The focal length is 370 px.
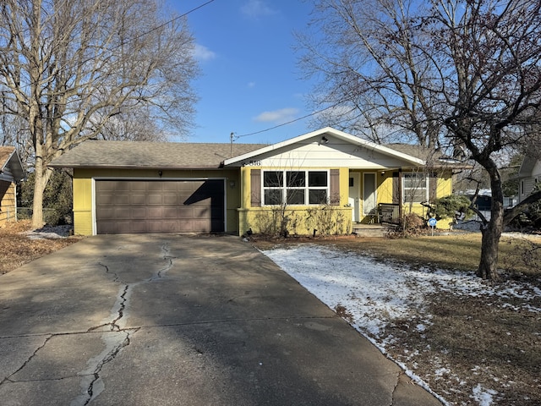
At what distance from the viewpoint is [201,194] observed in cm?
1517

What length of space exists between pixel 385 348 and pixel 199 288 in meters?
3.47

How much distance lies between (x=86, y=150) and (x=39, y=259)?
7.52 metres

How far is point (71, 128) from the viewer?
67.8 ft

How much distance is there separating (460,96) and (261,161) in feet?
27.8

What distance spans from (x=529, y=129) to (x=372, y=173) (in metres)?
10.2

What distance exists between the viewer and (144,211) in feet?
48.5

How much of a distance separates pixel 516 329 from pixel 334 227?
931cm

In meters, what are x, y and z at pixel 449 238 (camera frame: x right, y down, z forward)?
(5.99, 1.20, 12.27)

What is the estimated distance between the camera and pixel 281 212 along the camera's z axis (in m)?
13.1

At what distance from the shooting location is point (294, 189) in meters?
13.4

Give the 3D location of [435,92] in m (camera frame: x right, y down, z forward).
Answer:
(2.61, -1.75, 5.80)

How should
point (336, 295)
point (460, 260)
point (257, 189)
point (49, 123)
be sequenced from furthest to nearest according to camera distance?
point (49, 123) → point (257, 189) → point (460, 260) → point (336, 295)

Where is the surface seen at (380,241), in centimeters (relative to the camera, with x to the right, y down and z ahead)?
(362, 126, 1205)

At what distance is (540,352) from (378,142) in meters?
8.76

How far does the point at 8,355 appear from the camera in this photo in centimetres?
364

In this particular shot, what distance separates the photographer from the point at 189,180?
49.4 ft

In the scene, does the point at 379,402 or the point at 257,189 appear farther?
the point at 257,189

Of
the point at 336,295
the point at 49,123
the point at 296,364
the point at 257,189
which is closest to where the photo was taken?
the point at 296,364

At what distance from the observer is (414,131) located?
6797mm

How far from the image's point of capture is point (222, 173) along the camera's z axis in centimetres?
1517

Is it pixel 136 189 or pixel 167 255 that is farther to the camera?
pixel 136 189

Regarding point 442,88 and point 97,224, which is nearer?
point 442,88
